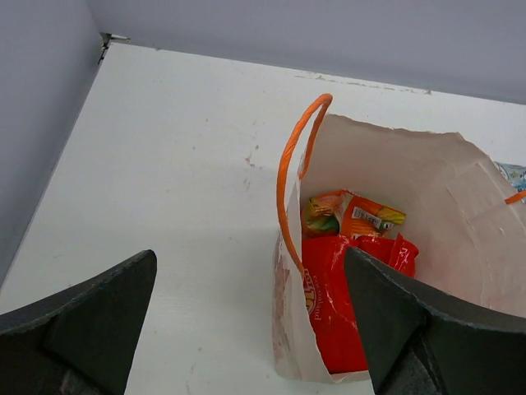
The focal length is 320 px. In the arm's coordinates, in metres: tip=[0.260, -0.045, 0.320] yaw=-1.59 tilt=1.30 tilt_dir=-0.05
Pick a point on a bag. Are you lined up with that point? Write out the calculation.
Bag: at (464, 225)
Going straight down, the gripper lands at: (236, 321)
Offset right in the image ≈ 0.206 m
Offset up in the image ≈ 0.065 m
Image right, in the arm's axes = (cos(yaw), sin(yaw)) = (cos(-1.59), sin(-1.59)) = (-0.019, -1.000)
Image up, in the arm's axes = (-sin(yaw), cos(yaw)) = (1.000, -0.019)
Move = offset right × image right + offset up × image up = 0.206 × (-0.019, -1.000) + 0.065 × (1.000, -0.019) = (0.061, -0.207) m
Goal = tip + move = (0.260, -0.045) + (0.061, -0.207) = (0.321, -0.252) m
Length of the move = √(0.061² + (-0.207)²) = 0.216 m
Lined up (within 0.02 m)? 0.216 ≥ 0.02, so no
